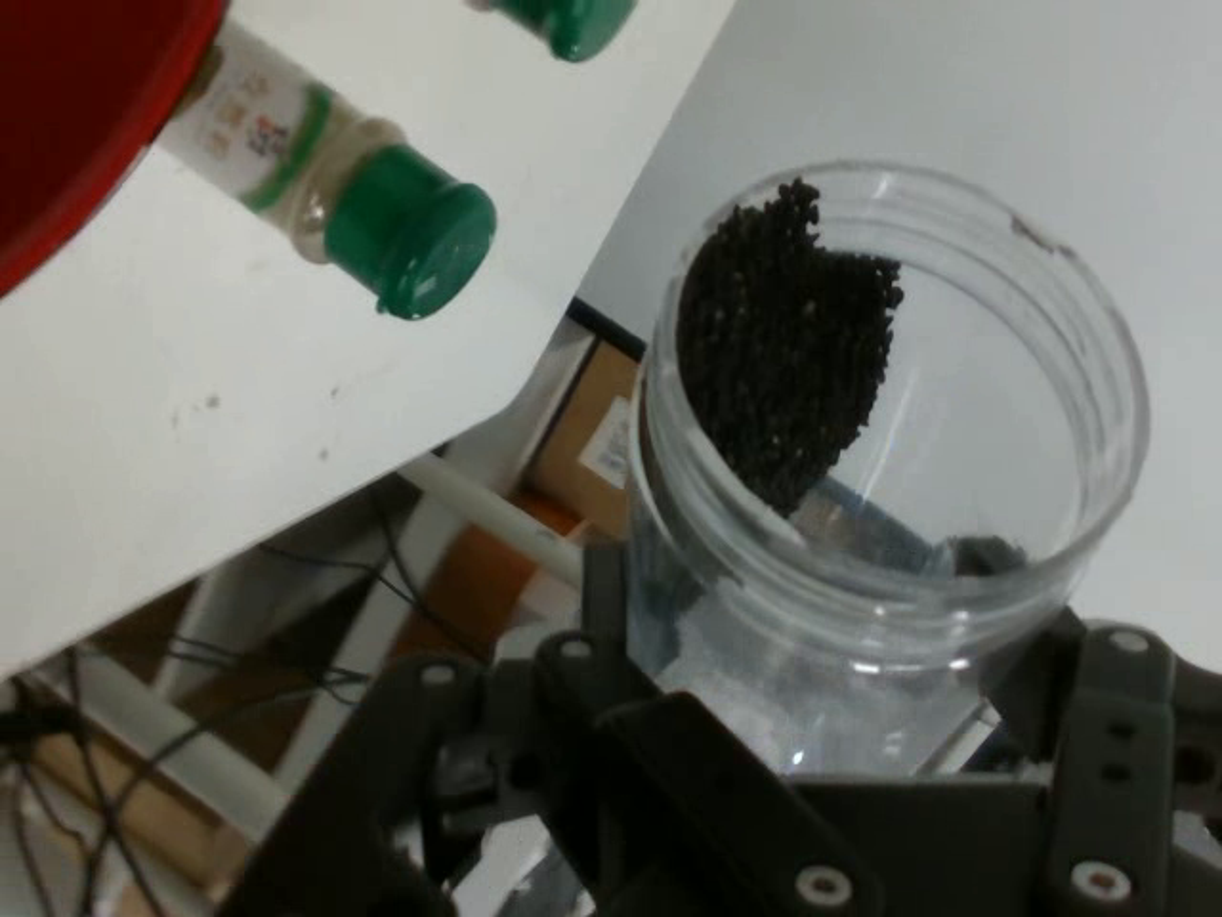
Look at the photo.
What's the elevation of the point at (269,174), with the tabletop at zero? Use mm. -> ~62 millimeters
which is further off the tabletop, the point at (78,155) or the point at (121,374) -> The point at (78,155)
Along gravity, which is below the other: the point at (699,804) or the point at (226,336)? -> The point at (226,336)
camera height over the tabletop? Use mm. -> ~197 millimeters
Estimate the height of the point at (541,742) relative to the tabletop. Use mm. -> ~190 millimeters
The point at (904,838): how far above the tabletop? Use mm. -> ~224 millimeters
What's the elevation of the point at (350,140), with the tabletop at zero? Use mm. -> ~73 millimeters
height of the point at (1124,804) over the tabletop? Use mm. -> ~238 millimeters
